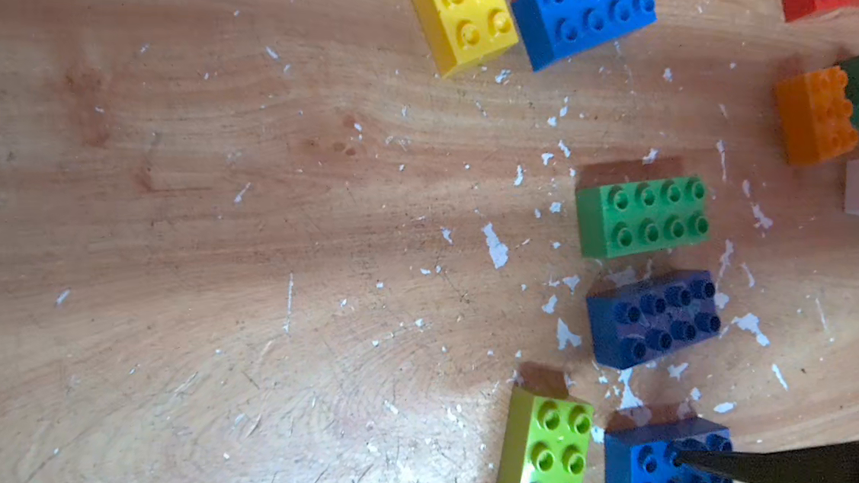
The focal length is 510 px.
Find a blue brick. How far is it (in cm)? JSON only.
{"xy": [581, 10], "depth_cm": 23.3}
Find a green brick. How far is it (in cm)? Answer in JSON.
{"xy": [546, 438], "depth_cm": 22.4}
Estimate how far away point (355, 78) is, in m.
0.214
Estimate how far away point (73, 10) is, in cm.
17.7
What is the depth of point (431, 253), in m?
0.225
